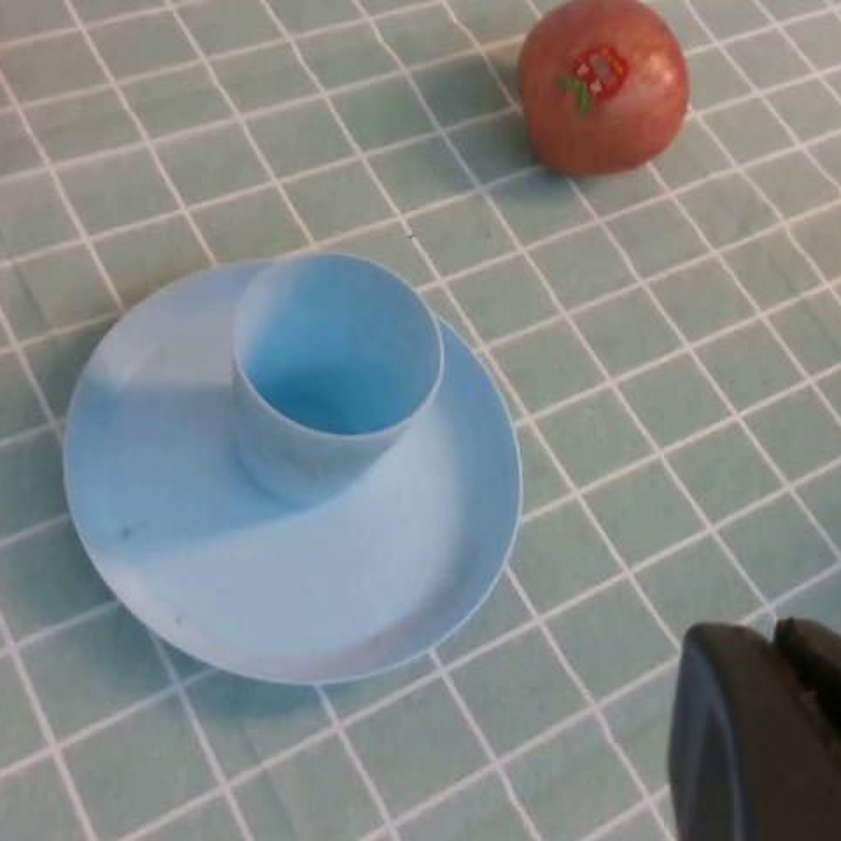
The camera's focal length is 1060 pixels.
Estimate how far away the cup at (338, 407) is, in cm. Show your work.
Real size: about 9.3 cm
Edges: (338, 254), (338, 491)
Size in pixels = 491 - 254 = 237 px
Depth = focal length * real size / size in pixels = 1060 * 9.3 / 237 = 41.6 cm
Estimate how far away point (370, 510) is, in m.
0.438
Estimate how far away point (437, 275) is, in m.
0.503
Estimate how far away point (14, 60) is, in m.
0.509
